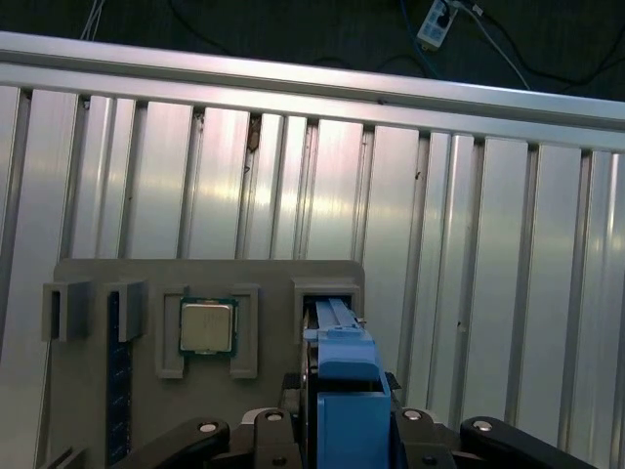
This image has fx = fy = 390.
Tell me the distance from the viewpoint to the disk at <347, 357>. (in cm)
Roughly 11.6 centimeters.
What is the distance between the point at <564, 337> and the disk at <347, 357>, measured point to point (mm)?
Roughly 234 millimeters.
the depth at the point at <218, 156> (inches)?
Roughly 10.6 inches.
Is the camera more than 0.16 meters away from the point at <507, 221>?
Yes.
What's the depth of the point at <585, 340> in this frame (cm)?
Roughly 27.4 centimeters.
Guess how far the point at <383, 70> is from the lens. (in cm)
Roughly 113.8 centimeters.
